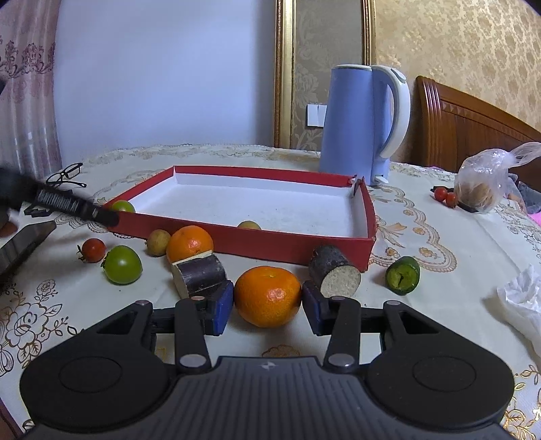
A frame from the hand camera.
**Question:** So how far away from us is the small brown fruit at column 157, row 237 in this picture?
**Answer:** Depth: 9.2 inches.

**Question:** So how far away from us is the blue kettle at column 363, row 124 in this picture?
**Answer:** Depth: 16.0 inches.

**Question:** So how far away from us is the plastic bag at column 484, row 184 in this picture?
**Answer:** Depth: 12.7 inches.

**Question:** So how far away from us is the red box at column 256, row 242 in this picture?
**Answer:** Depth: 9.0 inches.

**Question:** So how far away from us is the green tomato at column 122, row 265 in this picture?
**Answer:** Depth: 7.4 inches.

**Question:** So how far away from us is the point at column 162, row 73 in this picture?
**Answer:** Depth: 36.0 inches.

